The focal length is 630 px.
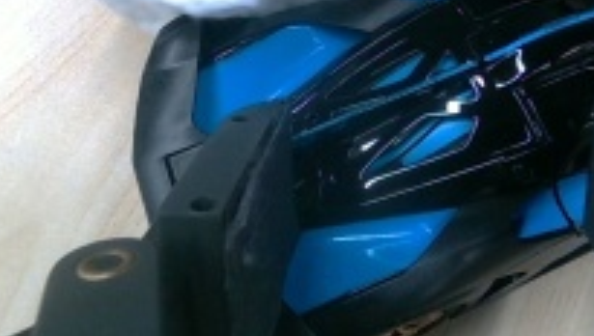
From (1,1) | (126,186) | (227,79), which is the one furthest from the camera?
(1,1)

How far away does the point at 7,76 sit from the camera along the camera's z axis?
0.16m

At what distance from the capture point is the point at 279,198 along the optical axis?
86 mm

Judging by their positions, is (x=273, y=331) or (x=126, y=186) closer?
(x=273, y=331)

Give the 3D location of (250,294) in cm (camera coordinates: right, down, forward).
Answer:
(-0.5, 1.4, 7.5)

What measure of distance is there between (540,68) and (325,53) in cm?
3.4

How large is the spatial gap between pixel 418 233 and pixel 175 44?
50mm

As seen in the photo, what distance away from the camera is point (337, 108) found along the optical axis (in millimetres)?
96

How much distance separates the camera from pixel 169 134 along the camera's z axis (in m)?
0.10

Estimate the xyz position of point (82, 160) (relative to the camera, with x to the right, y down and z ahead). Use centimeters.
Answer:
(-4.8, -0.2, 15.1)

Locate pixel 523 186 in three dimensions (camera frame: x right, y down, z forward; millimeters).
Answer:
(34, 3, 90)

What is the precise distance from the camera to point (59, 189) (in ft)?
0.49

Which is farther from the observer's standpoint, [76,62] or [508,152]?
[76,62]

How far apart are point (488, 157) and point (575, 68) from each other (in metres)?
0.02

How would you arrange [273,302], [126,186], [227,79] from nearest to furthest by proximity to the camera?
[273,302] < [227,79] < [126,186]

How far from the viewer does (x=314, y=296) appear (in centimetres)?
8.8

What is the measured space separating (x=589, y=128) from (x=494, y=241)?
0.075ft

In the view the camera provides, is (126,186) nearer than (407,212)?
No

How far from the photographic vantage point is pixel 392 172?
92 millimetres

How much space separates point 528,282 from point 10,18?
0.14 metres

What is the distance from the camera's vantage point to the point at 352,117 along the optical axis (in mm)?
95

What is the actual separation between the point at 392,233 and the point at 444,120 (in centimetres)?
1.9

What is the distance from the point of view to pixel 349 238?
0.299ft
